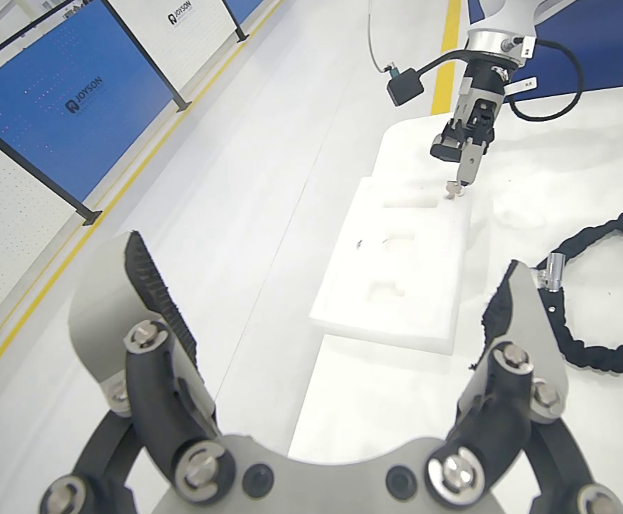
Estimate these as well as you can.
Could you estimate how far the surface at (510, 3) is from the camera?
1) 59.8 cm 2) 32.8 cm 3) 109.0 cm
2
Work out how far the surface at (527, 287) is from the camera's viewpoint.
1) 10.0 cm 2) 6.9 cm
1
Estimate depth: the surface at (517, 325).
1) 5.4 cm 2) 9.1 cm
2
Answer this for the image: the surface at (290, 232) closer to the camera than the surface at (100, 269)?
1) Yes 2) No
2
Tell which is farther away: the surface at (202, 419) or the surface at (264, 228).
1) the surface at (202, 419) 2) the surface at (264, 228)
2
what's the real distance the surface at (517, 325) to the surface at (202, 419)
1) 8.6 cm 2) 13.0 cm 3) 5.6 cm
1
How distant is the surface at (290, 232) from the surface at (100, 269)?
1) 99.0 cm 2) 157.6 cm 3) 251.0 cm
2
